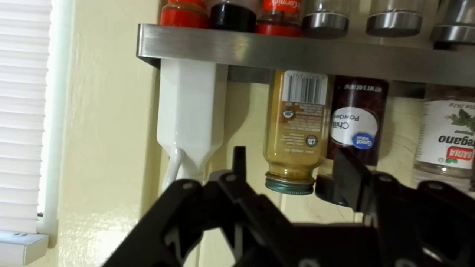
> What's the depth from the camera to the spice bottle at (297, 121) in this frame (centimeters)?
~21.6 cm
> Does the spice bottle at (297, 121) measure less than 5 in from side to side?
Yes
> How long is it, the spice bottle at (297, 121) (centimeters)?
~9.8 cm
